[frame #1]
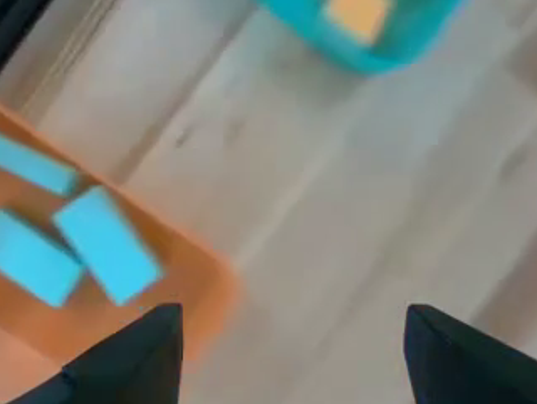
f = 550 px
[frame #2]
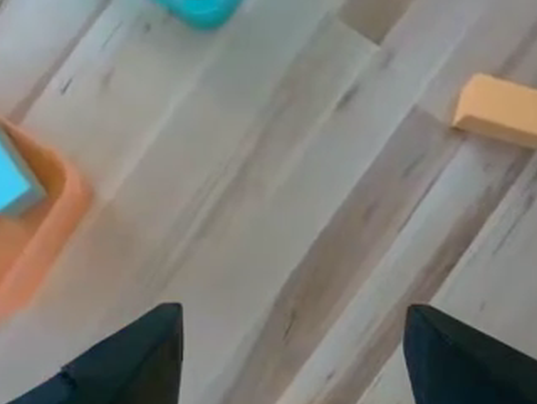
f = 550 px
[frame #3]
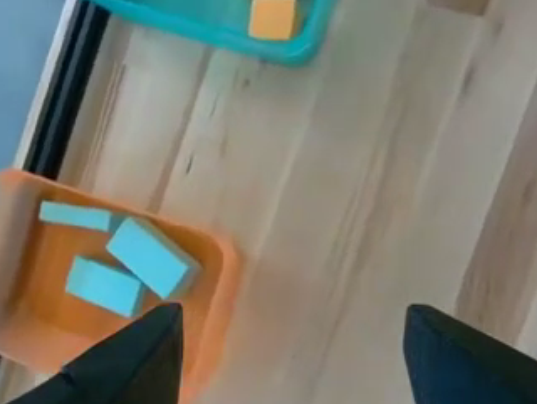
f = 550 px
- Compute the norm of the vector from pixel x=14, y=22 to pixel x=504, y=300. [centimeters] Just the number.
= 166.6
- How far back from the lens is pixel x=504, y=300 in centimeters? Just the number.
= 35.1
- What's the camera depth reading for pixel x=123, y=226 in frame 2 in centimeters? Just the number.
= 38.3
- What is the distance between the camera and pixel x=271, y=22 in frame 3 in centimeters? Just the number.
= 37.7
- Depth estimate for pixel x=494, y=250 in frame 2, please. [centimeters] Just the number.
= 37.7
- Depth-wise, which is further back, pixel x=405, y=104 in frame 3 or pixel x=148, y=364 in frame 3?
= pixel x=405, y=104 in frame 3
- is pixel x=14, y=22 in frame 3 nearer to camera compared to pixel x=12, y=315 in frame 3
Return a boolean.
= false
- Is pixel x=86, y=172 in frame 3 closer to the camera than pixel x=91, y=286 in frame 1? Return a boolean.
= false
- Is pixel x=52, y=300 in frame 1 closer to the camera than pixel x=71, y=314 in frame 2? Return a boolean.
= true
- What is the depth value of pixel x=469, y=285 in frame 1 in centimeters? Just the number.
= 34.3
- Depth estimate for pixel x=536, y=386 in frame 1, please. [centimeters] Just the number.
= 7.2
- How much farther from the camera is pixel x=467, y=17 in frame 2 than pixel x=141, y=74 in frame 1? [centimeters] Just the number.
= 7.5
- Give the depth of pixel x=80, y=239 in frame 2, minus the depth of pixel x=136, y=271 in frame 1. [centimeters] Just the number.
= 9.0
